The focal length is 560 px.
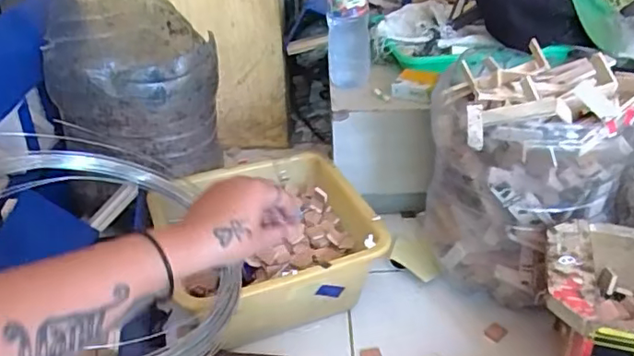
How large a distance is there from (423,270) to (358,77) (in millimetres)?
322

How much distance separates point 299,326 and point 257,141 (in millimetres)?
493

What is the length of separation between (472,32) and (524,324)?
49.3cm

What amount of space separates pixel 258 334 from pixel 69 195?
0.379 meters

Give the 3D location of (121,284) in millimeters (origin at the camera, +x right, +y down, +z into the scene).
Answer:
(-143, 78, 422)

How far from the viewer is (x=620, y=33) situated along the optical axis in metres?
0.878

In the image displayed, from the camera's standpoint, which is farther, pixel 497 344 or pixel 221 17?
pixel 221 17

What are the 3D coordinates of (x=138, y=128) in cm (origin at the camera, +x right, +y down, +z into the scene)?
(-24.5, -6.8, 78.5)

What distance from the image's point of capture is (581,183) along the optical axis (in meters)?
0.619

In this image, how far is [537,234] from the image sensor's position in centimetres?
66.4

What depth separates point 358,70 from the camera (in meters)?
0.891

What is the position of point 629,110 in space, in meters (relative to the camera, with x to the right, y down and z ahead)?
(0.352, -0.076, 0.614)

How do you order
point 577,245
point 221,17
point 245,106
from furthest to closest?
point 245,106 > point 221,17 > point 577,245

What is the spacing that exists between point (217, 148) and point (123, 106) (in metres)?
0.167

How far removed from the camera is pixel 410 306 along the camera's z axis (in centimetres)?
76.6

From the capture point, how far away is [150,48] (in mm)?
955

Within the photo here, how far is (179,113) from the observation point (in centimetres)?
80.1

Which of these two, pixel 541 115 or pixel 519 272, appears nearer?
pixel 541 115

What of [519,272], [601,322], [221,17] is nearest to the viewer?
[601,322]

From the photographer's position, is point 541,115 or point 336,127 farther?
point 336,127

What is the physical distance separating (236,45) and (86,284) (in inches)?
28.01

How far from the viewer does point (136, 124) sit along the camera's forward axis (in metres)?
0.782

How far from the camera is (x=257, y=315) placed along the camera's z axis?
2.255ft
